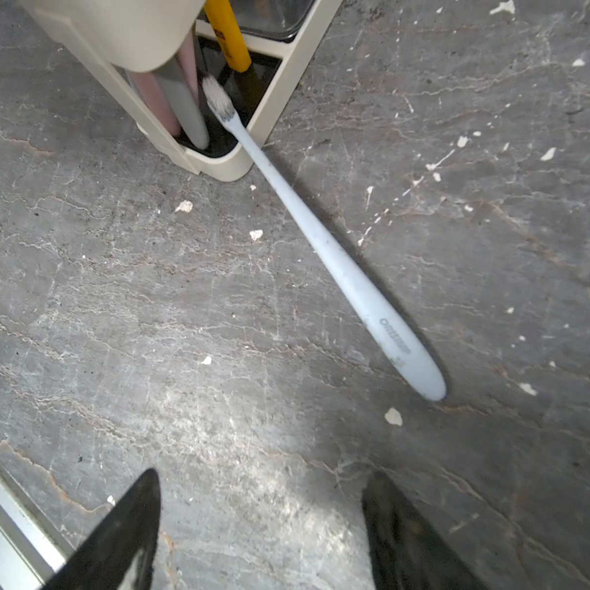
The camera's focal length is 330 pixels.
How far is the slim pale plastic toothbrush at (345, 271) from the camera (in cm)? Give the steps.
Physical size ≈ 19.0 cm
Edge pixels: (203, 78), (440, 398)
Size in pixels = sqrt((440 - 203)^2 + (398 - 78)^2) = 398 px
Distance from the camera = focal length * physical size / size in pixels = 330 * 19.0 / 398 = 15.8 cm
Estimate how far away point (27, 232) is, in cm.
24.1
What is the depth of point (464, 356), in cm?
14.8
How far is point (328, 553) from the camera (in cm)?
15.0
